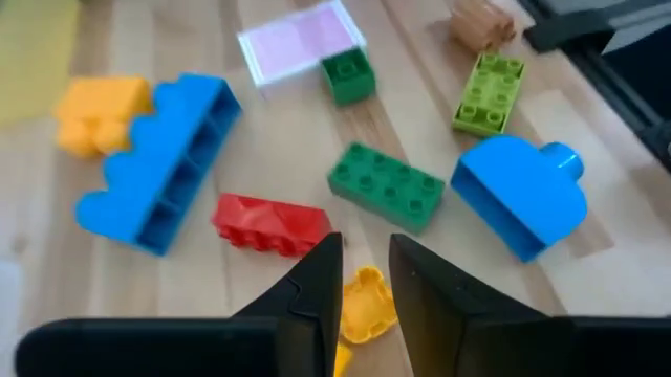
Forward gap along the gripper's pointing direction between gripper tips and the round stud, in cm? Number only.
8.5
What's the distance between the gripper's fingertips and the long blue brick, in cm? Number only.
16.3
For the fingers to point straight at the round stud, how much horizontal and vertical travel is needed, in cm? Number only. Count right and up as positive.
[11.6, 0.8]
